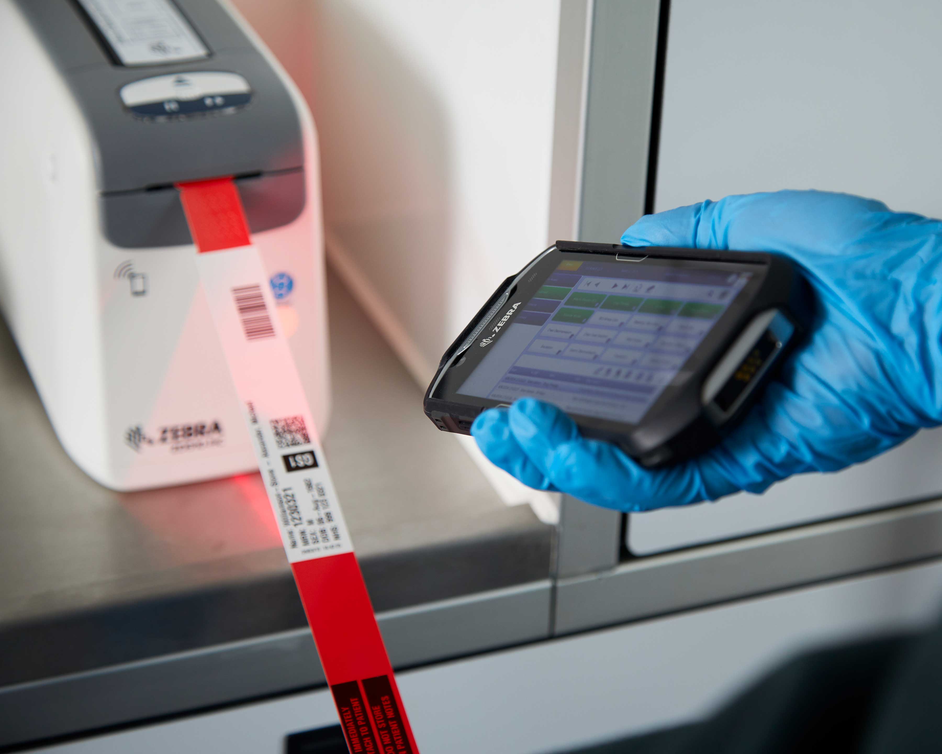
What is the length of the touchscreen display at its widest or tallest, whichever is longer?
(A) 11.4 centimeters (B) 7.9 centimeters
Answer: A
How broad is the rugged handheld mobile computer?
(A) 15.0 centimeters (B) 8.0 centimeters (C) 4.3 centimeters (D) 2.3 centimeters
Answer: B
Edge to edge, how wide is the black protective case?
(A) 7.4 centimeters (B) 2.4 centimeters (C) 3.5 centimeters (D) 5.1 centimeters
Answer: A
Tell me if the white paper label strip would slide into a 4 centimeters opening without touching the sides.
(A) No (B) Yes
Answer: B
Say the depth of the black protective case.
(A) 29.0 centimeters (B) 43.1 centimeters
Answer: B
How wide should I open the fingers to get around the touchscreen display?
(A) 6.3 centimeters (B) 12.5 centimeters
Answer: A
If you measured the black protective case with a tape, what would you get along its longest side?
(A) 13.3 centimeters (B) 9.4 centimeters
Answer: A
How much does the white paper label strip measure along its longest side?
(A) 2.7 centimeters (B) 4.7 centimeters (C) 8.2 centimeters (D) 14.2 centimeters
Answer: D
